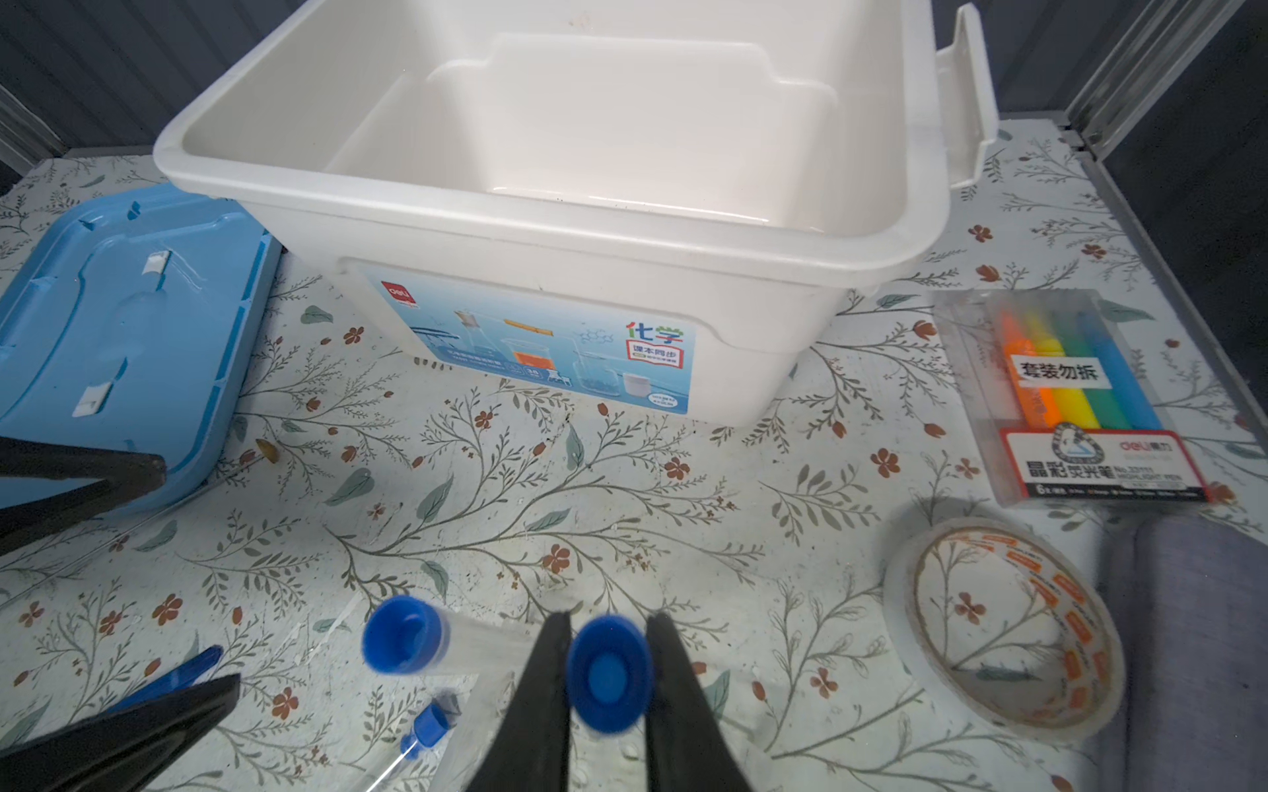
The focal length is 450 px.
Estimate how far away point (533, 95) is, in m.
0.345
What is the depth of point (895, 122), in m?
0.168
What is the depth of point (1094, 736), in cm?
18.8
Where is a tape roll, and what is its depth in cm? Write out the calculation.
Location: (1001, 618)
Edges: (966, 706), (1052, 548)
Span in the image = √((1052 - 966)² + (706 - 548)²) = 180 px
Real span ≈ 8.8 cm
Depth = focal length × real span / span in the image = 450 × 8.8 / 180 = 22.0 cm
